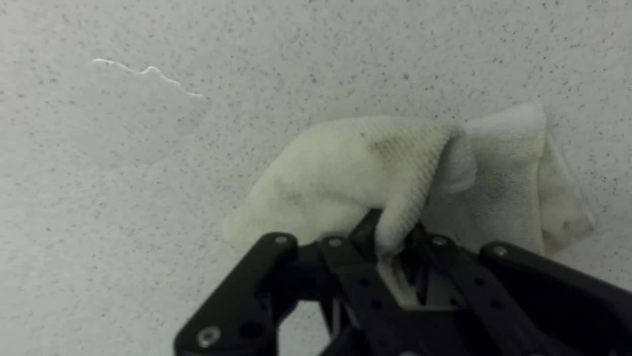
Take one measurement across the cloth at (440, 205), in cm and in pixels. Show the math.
Real span ≈ 20.2 cm
Edges: (224, 224), (580, 194)
Span in the image = √((580 - 224)² + (224 - 194)²) = 357 px
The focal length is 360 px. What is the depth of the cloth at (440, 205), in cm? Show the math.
Depth = focal length · real span / span in the image = 360 · 20.2 / 357 = 20.4 cm
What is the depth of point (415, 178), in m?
0.145
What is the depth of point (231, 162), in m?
0.212
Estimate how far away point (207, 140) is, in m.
0.207
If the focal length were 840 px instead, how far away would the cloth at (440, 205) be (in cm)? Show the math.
Depth = focal length · real span / span in the image = 840 · 20.2 / 357 = 47.5 cm
